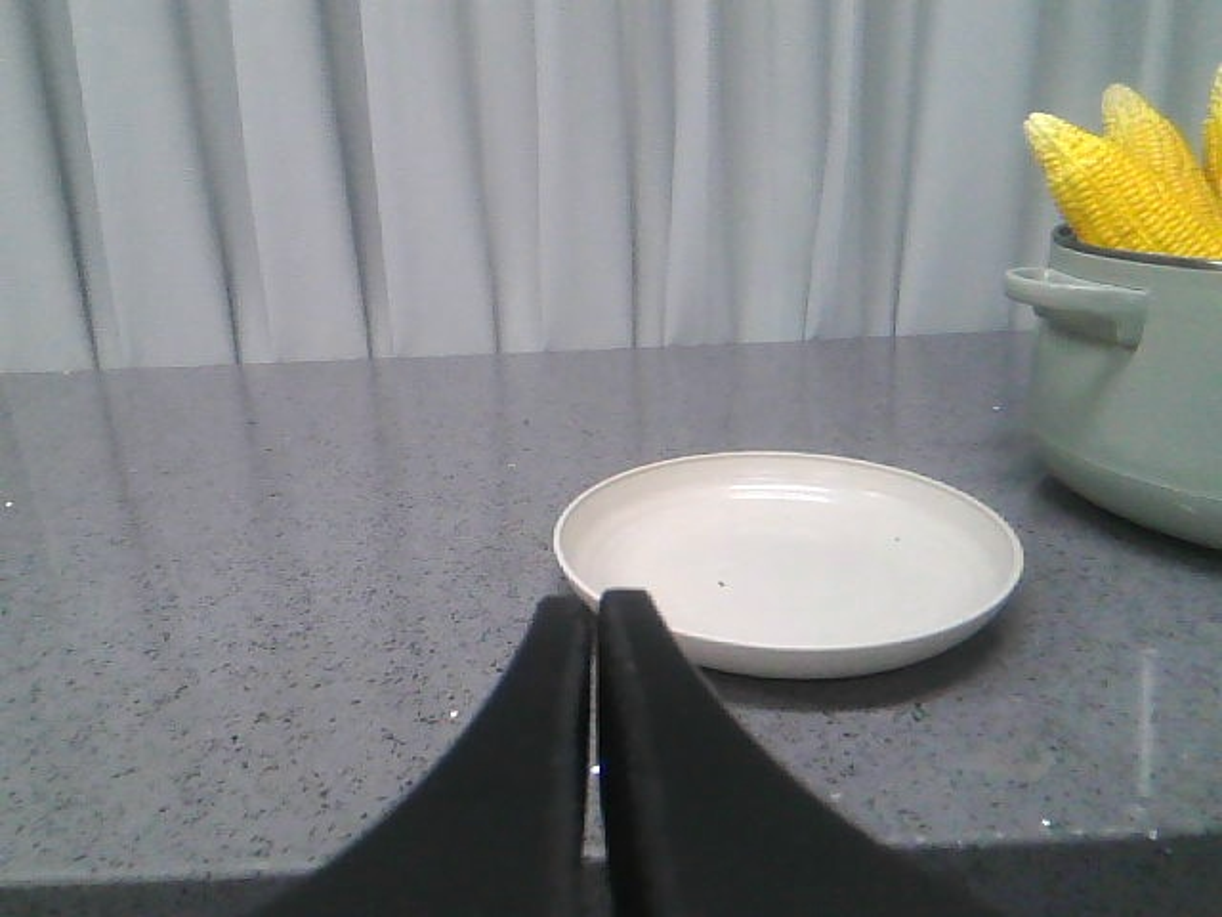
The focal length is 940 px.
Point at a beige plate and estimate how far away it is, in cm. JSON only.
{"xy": [787, 558], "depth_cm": 43.3}
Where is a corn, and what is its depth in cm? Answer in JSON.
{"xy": [1129, 172], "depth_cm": 45.4}
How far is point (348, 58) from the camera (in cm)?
81.7
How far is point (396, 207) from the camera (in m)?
0.84
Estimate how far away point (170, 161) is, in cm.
83.4
